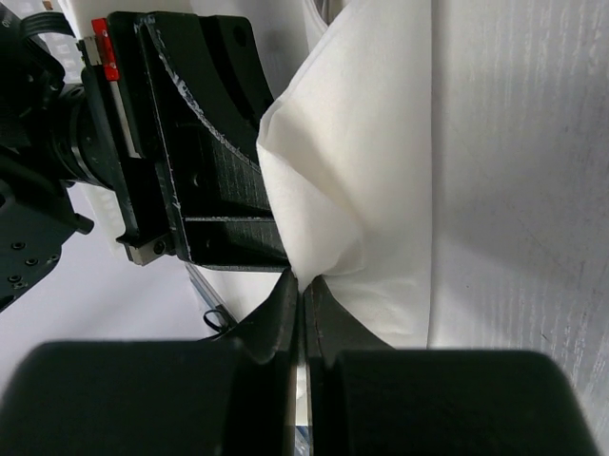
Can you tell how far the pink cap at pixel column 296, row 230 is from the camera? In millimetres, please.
Not in view.

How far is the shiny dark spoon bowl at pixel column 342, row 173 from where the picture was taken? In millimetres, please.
Not in the image.

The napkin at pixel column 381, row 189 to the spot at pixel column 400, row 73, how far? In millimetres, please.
39

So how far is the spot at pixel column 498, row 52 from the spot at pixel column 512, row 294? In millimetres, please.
80

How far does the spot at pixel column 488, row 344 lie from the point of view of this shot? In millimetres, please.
146

